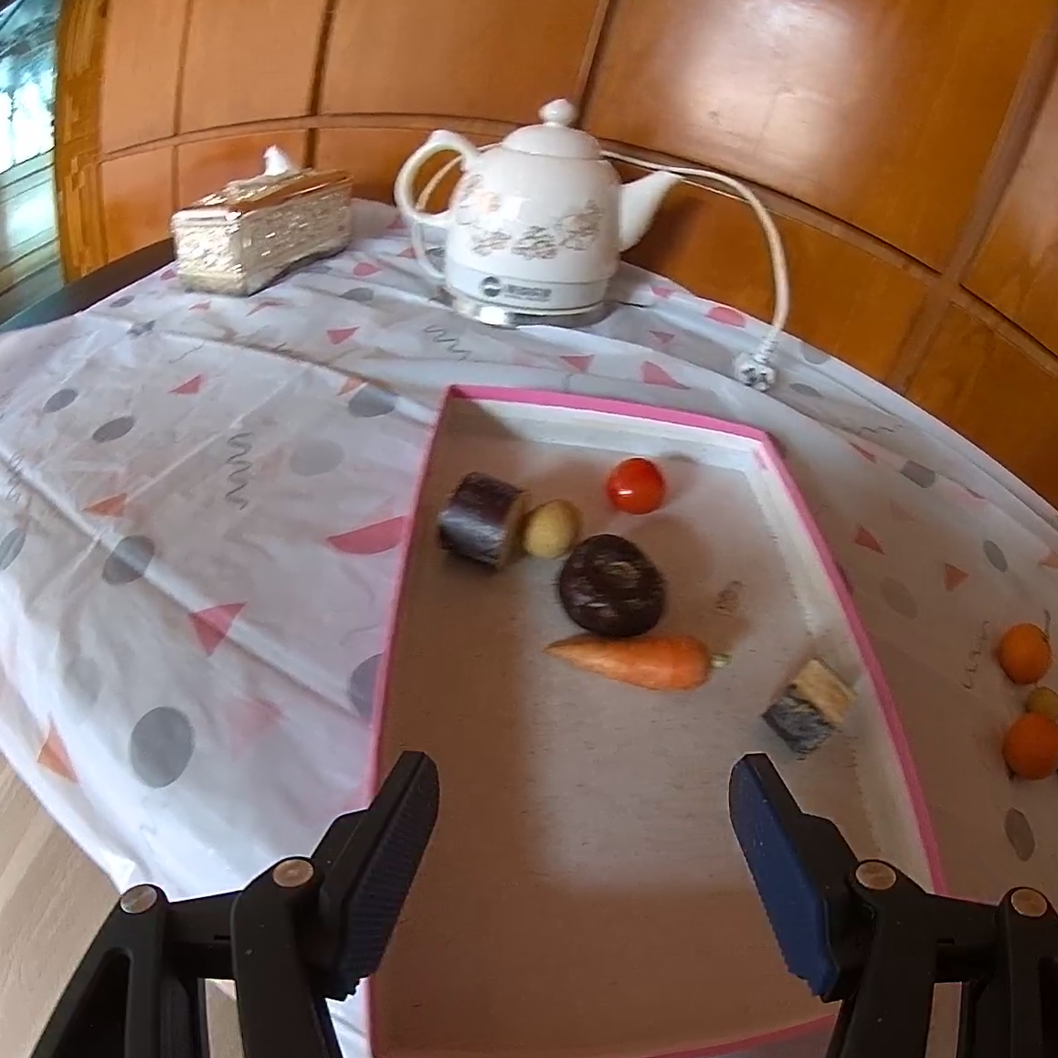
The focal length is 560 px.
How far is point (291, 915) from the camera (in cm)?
6.2
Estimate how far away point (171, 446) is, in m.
0.25
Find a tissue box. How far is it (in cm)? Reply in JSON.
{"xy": [254, 229], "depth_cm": 35.0}
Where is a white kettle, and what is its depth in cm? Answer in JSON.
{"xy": [538, 221], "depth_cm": 33.8}
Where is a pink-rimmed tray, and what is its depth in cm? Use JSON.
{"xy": [584, 922], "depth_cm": 15.4}
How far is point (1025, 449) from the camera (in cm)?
42.2
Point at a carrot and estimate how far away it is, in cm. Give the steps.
Pixel: (655, 662)
Edges: (568, 662), (714, 662)
Apparent size = 714 - 568 = 146 px
Actual size ≈ 5.4 cm
Distance = focal length * actual size / apparent size = 560 * 5.4 / 146 = 20.7 cm
